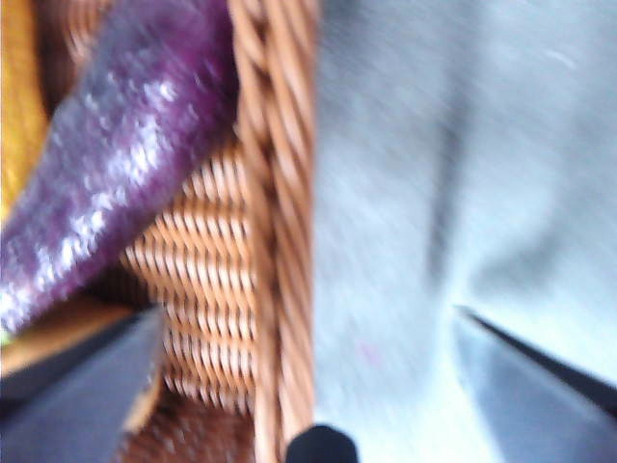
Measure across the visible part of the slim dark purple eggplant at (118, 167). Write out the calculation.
Physical span ~ 4.5 cm
Edge pixels: (50, 132), (172, 195)
Apparent span = sqrt((172 - 50)**2 + (195 - 132)**2) = 137 px
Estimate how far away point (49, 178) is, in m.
0.138
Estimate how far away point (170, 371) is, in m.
0.219
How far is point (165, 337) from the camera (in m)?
0.209
